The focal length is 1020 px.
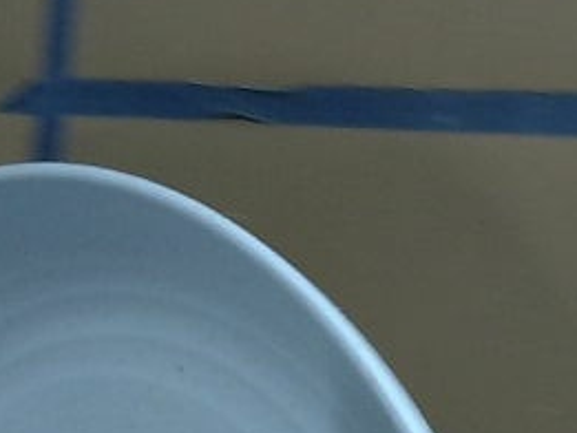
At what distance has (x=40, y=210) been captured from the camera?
21.5 cm

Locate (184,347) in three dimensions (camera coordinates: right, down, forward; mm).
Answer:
(-20, 26, 207)

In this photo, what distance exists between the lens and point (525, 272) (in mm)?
210

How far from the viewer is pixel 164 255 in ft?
0.684

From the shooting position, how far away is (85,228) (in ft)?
0.698

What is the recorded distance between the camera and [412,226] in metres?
0.224

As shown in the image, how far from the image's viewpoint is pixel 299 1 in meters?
0.246

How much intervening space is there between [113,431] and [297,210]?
6.4 centimetres

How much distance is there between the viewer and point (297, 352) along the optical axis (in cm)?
19.7

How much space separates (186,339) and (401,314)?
0.047 meters

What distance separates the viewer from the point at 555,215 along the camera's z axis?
0.209m

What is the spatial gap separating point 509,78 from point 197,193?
0.080 meters

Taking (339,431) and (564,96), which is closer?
(339,431)

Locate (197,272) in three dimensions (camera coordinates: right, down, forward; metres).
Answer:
(-0.018, 0.011, 0.207)

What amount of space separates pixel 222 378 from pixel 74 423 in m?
0.035

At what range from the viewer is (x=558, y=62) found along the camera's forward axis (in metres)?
0.214

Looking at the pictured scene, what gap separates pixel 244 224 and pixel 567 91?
0.081 meters

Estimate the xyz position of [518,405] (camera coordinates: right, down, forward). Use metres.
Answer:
(0.047, 0.039, 0.205)

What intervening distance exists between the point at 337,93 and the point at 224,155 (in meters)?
0.032
